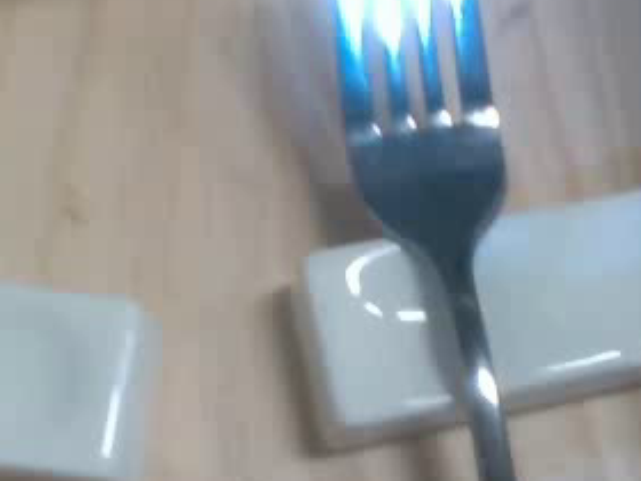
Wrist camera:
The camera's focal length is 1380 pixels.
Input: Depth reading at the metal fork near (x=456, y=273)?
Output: 24.1 centimeters
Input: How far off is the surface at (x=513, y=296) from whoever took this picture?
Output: 24.4 centimeters
